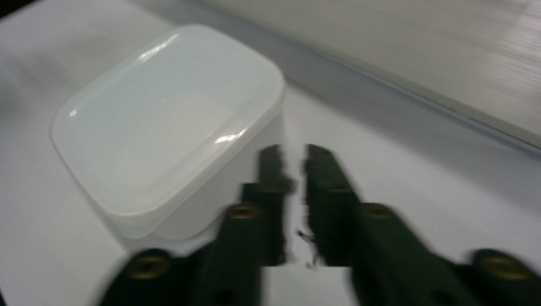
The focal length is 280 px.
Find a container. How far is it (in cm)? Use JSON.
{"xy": [152, 130], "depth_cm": 15.4}
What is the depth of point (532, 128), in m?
0.177
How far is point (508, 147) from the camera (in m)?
0.188
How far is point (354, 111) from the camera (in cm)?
22.0
